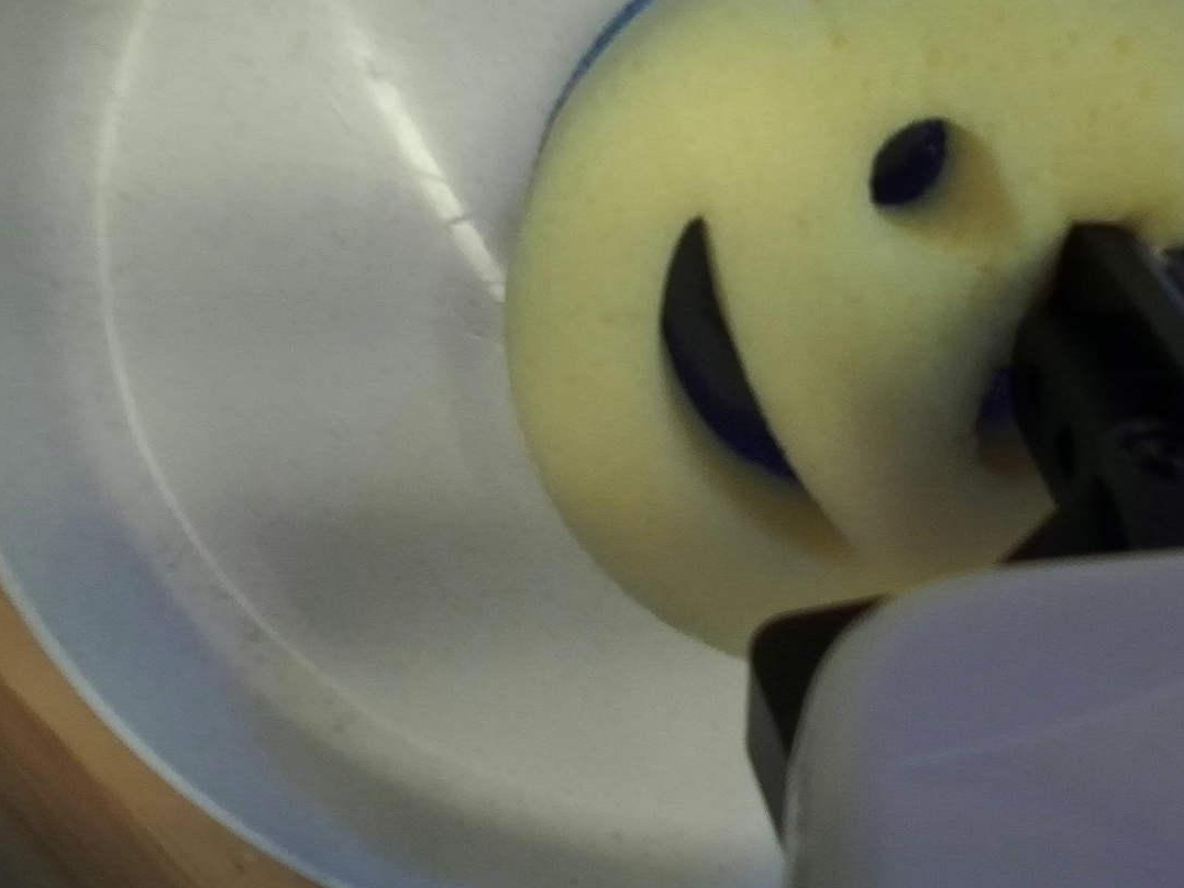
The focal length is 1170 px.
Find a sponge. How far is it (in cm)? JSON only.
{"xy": [599, 340], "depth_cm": 15.6}
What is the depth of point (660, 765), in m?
0.22
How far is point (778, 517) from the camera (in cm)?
16.7
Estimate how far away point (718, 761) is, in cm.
22.4
